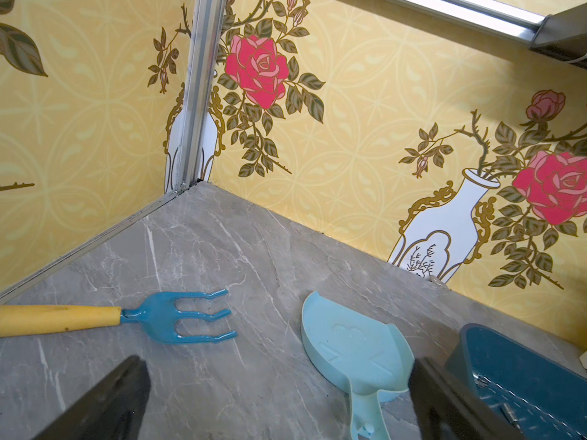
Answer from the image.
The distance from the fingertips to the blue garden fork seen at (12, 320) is 27.5 centimeters.
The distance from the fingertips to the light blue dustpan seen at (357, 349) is 30.1 centimeters.
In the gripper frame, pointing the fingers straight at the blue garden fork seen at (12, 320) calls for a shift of 23.0 centimeters to the left and 9.7 centimeters down.
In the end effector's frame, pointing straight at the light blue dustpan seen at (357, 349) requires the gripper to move down.
